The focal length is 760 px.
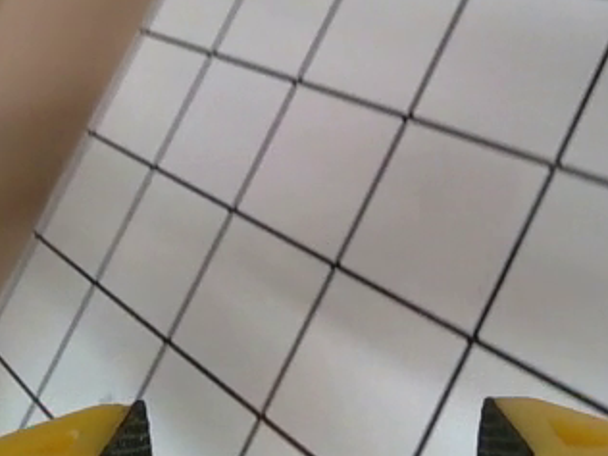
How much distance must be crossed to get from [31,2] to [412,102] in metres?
0.386

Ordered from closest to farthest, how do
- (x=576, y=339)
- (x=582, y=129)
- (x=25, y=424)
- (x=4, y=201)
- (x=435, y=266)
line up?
(x=576, y=339), (x=582, y=129), (x=435, y=266), (x=25, y=424), (x=4, y=201)

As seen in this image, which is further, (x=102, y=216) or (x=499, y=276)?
(x=102, y=216)

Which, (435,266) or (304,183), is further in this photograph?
(304,183)

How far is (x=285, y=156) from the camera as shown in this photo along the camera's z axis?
51.3 cm

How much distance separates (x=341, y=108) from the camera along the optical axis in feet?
1.627

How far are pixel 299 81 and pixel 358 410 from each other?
0.228 m

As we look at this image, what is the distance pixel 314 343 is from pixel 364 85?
0.548ft

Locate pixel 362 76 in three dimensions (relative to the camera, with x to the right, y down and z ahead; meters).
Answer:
(0.038, -0.100, 0.492)

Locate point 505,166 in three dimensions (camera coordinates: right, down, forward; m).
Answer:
(0.110, -0.034, 0.415)

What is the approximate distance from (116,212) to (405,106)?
260 mm

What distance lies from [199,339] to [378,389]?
5.59 inches

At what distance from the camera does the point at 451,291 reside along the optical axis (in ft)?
1.359

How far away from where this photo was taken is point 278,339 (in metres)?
0.473

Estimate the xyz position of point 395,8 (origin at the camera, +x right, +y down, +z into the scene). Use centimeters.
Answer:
(6.0, -14.5, 49.3)

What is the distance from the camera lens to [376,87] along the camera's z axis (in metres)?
0.483

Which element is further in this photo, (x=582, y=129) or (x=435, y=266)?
(x=435, y=266)

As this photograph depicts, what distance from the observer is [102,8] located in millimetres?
707

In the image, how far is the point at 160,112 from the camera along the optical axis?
60.7 cm

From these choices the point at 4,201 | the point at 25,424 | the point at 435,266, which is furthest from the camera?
the point at 4,201

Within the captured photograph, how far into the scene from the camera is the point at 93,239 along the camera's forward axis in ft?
2.006

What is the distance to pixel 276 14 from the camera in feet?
1.833

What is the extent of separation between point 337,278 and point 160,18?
0.316 metres
